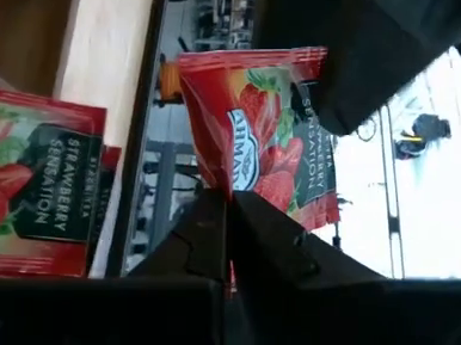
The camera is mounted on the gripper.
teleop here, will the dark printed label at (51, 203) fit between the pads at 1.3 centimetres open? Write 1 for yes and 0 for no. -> 0
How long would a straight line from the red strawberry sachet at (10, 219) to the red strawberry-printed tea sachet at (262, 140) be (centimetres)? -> 9.4
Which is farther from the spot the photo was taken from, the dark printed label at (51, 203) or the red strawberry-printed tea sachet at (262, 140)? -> dark printed label
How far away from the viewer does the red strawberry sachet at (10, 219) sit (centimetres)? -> 13.9
